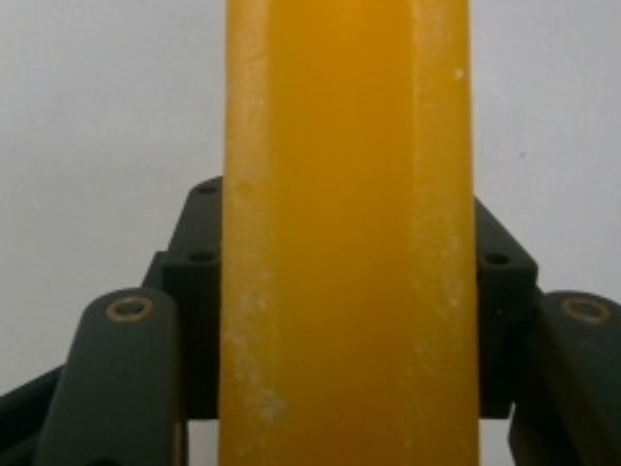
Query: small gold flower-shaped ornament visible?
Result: no
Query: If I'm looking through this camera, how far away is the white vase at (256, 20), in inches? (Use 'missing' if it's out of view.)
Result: missing
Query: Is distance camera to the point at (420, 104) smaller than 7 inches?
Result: yes
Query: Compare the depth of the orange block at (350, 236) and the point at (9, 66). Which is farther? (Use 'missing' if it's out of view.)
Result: the point at (9, 66)
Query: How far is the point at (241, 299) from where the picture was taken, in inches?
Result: ~2.9 inches
